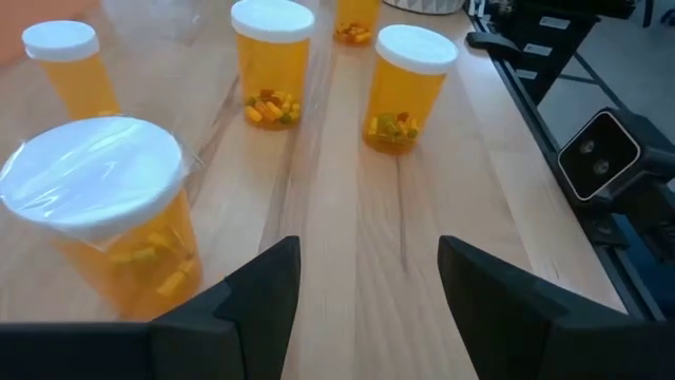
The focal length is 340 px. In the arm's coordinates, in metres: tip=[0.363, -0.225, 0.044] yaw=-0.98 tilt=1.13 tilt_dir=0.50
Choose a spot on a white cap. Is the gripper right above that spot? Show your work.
White cap: at (413, 48)
Where the gripper would land: (343, 316)
Offset right in the picture ≈ 0.025 m
Offset up in the picture ≈ 0.118 m
Picture right, in the arm's axes = (cos(yaw), sin(yaw)) = (cos(-0.98), sin(-0.98)) = (0.557, -0.830)
Picture up, in the arm's axes = (-sin(yaw), cos(yaw)) = (0.830, 0.557)
Move = offset right * picture right + offset up * picture up = 0.025 * (0.557, -0.830) + 0.118 * (0.830, 0.557) = (0.112, 0.045) m
Goal = tip + move = (0.363, -0.225) + (0.112, 0.045) = (0.475, -0.180) m
Distance to move = sqrt(0.112^2 + 0.045^2) = 0.121 m
Lined up (within 0.02 m)? 0.121 >= 0.02, so no
